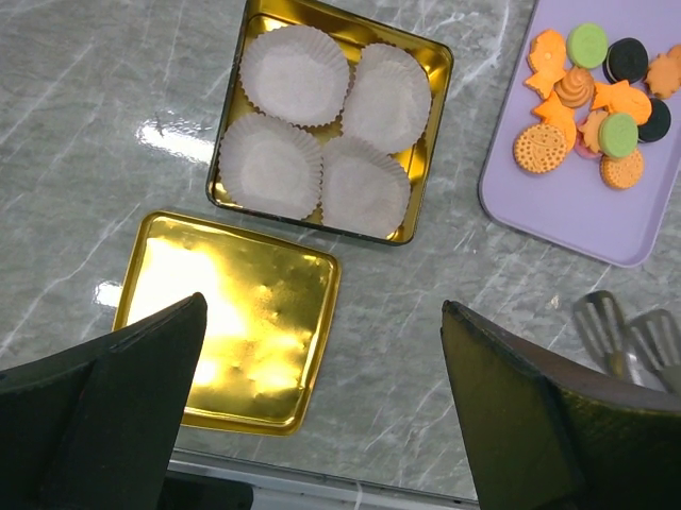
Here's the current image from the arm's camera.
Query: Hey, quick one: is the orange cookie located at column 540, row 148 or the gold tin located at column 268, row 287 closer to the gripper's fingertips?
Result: The gold tin.
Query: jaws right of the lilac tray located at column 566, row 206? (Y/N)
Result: N.
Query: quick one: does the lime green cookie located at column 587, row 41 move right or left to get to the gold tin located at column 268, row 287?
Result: Left.
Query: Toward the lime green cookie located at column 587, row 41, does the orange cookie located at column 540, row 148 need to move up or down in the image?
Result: Up.
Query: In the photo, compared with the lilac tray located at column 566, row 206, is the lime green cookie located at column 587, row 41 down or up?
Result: Up.
